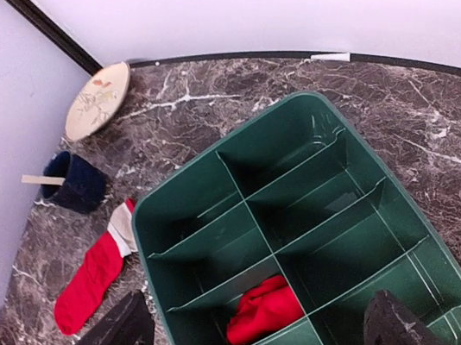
In the direction the gripper is pointing, how far off is the sock seen at (80,298)? Reply in plain English.
The approach-axis offset between the TCP and the sock seen at (80,298) is 0.185 metres.
Give me the side offset to the green divided tray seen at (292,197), measured from the fingertips. Reply in plain English.
The lateral move that lines the hand up with the green divided tray is 0.033 metres right.
From the camera, how far is the green divided tray? Reply in plain English.
In camera coordinates, the green divided tray has a depth of 0.315 metres.
Which side of the fingers is the sock seen at (80,298) on, and how far over? Reply in plain English.
The left-right offset of the sock seen at (80,298) with respect to the end effector is 0.283 metres left.
